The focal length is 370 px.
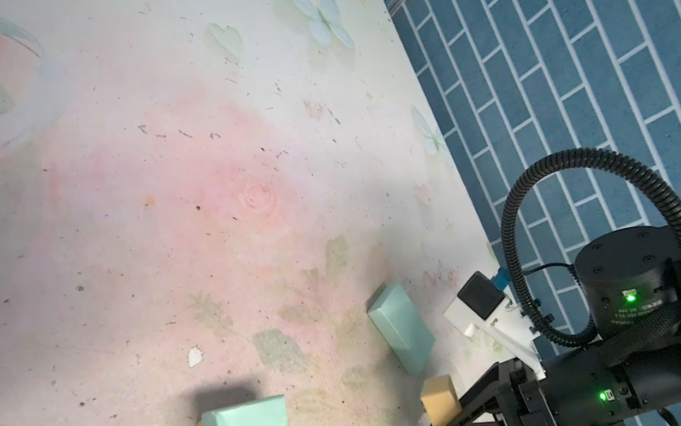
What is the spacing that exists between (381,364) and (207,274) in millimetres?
182

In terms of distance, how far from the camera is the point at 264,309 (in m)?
0.289

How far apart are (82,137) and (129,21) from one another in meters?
0.112

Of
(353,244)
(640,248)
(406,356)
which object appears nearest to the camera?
(640,248)

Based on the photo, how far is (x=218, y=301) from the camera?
0.268 m

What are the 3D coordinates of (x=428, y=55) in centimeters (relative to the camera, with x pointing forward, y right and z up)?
(71.7, 16.5, 26.4)

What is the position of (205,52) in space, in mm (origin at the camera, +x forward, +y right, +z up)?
(367, -117, 130)

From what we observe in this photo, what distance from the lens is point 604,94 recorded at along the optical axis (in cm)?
54.7

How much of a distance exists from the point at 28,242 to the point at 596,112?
0.674m

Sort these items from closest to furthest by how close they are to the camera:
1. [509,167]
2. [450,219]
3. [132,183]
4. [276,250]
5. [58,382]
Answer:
[58,382], [132,183], [276,250], [450,219], [509,167]

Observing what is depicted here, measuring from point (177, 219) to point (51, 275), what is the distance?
0.080 metres

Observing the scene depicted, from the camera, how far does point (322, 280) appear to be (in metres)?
0.339

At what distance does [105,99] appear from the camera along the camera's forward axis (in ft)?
0.933

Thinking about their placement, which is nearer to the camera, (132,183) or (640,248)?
(640,248)

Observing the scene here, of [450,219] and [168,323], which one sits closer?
[168,323]

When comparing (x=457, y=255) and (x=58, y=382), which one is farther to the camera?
(x=457, y=255)

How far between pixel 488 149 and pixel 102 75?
57.3 centimetres

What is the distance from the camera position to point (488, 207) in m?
0.675

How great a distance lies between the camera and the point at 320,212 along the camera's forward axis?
37.6cm

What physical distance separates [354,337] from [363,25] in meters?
0.471

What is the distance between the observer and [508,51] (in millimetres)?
628

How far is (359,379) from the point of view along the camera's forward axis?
1.040 feet

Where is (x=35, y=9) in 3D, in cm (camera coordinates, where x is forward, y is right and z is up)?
(28.3, -19.6, 12.0)
